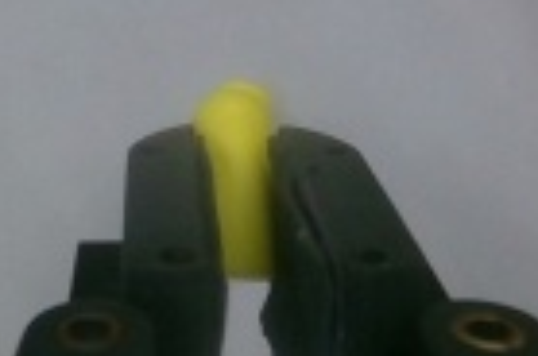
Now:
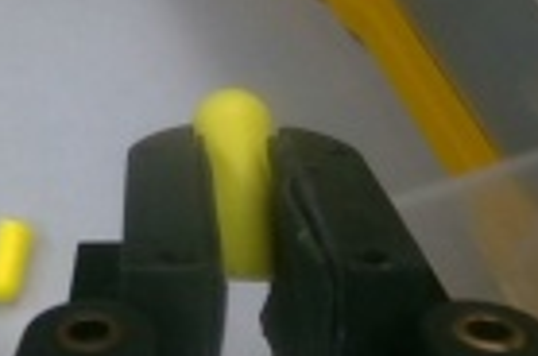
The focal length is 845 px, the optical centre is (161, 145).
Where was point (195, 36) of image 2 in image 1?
out of view
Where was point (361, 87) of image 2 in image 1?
out of view
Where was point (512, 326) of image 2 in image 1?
on the gripper
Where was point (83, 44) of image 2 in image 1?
out of view
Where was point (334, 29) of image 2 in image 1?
out of view
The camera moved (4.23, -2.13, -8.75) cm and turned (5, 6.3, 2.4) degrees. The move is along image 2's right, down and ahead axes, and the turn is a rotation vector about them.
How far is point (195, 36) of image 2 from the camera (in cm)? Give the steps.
In image 1: out of view, so can't triangulate
Depth ≈ 31.6 cm
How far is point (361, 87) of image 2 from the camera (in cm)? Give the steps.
In image 1: out of view, so can't triangulate
Depth ≈ 30.8 cm
